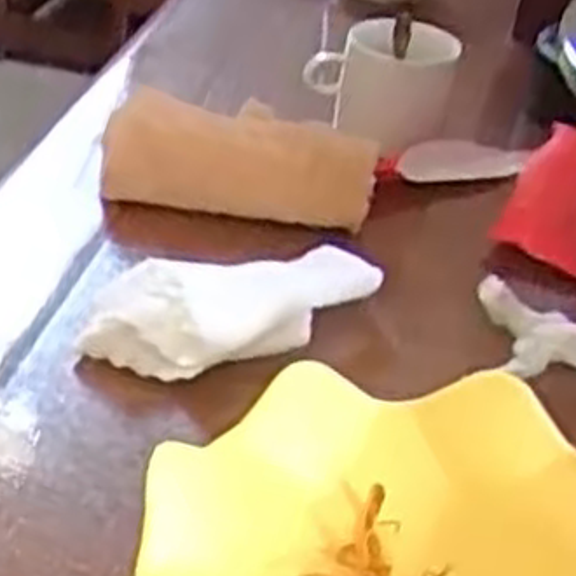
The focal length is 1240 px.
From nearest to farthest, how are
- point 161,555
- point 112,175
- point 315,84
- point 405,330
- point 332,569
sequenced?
point 161,555 → point 332,569 → point 405,330 → point 112,175 → point 315,84

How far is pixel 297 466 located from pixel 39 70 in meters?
1.82

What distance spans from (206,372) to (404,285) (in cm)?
16.1

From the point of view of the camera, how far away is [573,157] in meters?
0.76

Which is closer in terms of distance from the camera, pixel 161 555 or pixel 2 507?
pixel 161 555

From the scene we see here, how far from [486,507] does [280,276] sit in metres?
0.18

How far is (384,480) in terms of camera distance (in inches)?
18.61

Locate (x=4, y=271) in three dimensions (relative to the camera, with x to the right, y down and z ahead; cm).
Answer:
(-23.5, -1.4, 101.4)

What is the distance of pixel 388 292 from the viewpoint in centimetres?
65.5

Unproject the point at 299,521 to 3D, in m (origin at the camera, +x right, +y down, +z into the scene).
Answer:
(0.004, 0.087, 0.460)

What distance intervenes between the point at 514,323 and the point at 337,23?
654 millimetres

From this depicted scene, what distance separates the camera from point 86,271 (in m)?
0.63

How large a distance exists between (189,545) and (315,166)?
13.54 inches

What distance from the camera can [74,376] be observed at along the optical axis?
55.6cm

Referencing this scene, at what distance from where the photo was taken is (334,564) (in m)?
0.45

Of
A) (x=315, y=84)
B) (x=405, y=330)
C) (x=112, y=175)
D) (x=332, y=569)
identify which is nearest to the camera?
(x=332, y=569)

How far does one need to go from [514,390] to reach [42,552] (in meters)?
0.19

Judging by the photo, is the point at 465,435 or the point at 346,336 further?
the point at 346,336

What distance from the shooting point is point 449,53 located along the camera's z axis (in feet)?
2.63

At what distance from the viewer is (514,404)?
0.48m

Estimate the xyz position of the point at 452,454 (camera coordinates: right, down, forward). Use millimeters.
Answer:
(64, 65, 482)

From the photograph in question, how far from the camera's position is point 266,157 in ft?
2.34
